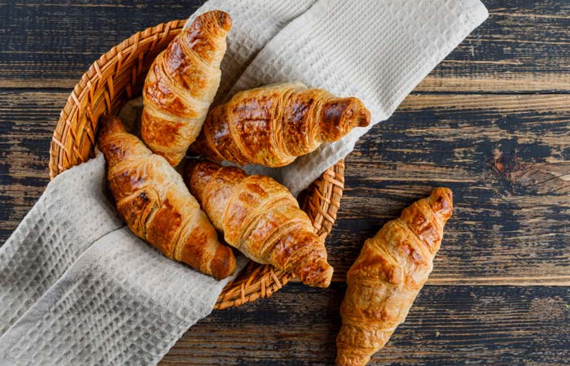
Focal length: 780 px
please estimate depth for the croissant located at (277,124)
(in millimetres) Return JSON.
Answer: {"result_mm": 582}
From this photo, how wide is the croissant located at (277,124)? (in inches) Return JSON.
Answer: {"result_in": 2.4}
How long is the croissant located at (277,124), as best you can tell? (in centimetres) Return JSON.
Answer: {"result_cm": 13.5}
